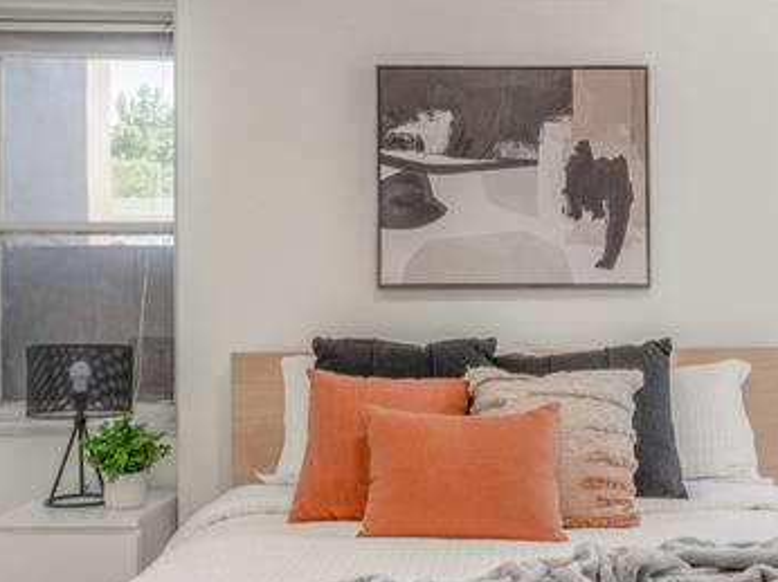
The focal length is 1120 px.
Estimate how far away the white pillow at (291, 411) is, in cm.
341.4
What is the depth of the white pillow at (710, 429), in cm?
343.6
